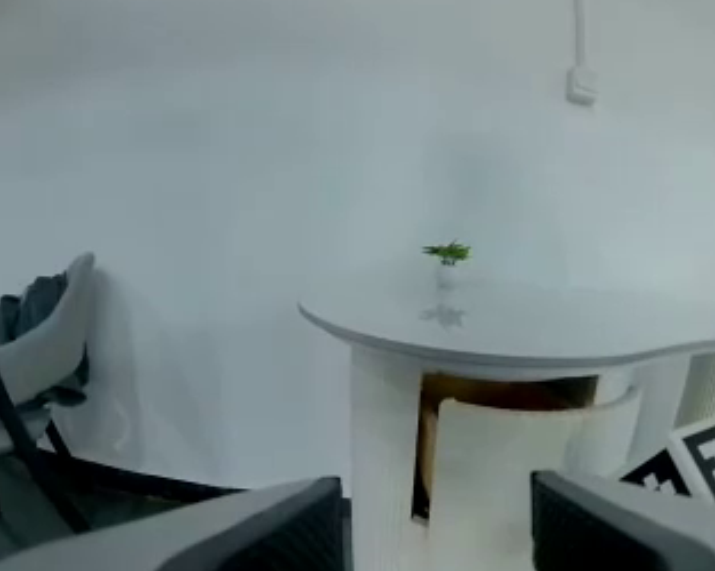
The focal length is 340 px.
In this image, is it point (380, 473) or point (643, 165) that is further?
point (643, 165)

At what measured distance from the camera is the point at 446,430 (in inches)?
11.67

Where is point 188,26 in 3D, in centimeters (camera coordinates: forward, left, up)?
(81.7, 49.9, 71.4)

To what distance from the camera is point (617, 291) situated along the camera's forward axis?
815mm

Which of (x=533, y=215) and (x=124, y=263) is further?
(x=124, y=263)

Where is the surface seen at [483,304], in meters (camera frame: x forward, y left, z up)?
(0.650, -0.250, -0.039)

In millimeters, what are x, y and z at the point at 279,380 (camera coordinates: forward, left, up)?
(904, 211, -250)

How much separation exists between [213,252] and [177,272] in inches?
4.75

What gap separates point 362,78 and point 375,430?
0.809 m

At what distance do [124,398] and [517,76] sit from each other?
1.447m

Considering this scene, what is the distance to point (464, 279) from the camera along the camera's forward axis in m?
0.828

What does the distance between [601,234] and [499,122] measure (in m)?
0.429

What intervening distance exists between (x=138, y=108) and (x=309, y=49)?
1.627 ft

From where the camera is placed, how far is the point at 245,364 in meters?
0.906

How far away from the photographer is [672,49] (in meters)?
0.705

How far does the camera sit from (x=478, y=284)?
2.621ft

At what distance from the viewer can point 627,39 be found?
723 millimetres

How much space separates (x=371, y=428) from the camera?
1.407ft

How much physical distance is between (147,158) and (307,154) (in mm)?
445

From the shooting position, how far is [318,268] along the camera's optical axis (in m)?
0.864

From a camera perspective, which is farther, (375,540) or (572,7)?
(572,7)
